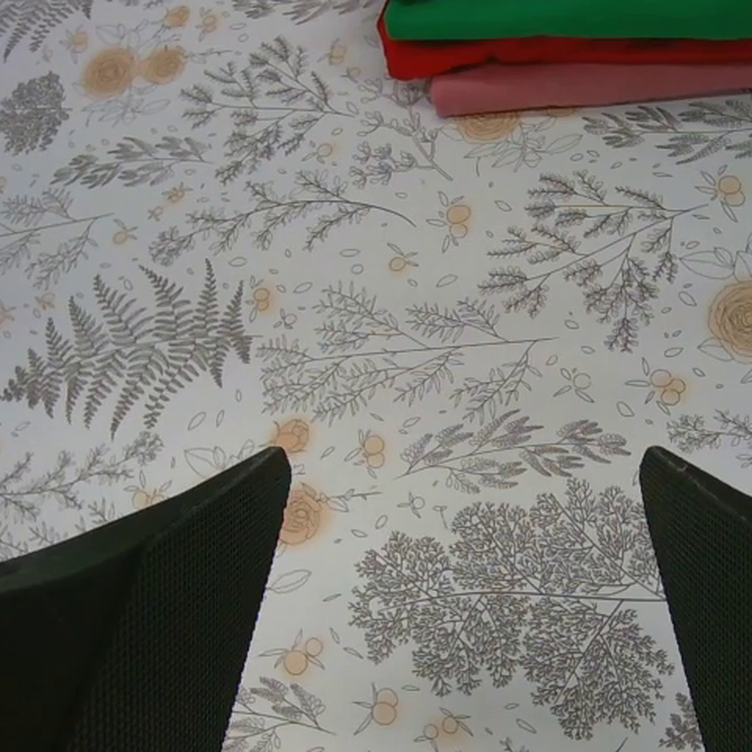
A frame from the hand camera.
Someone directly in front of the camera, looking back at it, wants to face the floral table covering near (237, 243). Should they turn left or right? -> right
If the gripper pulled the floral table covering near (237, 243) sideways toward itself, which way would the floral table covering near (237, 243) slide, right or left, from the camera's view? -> right
